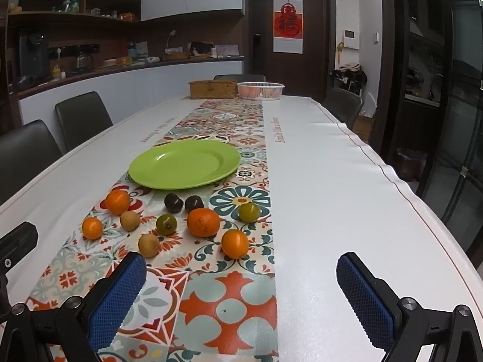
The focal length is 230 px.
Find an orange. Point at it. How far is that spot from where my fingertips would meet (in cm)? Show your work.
Where the fingertips would meet: pixel (243, 248), depth ≈ 12.9 cm
Orange: pixel (203, 221), depth ≈ 26.6 cm
Ahead = object depth - fingertip depth = 26.6 - 12.9 = 13.7 cm
Right of the fingertips ≈ -4.6 cm
Down from the fingertips ≈ 0.7 cm
Straight-line distance = √(ahead² + right² + down²) = √(13.7² + (-4.6)² + 0.7²) = 14.5 cm
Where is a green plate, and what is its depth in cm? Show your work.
Pixel: (189, 164)
Edges: (128, 171), (240, 158)
Span in the image = √((240 - 128)² + (171 - 158)²) = 113 px
True span ≈ 21.8 cm
Depth = focal length × true span / span in the image = 230 × 21.8 / 113 = 44.4 cm
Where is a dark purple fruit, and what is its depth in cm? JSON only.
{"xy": [174, 204], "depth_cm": 31.9}
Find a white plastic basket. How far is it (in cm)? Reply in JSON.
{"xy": [253, 91], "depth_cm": 116.1}
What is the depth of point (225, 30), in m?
2.022
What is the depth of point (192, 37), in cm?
206.1
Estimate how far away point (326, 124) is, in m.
0.764
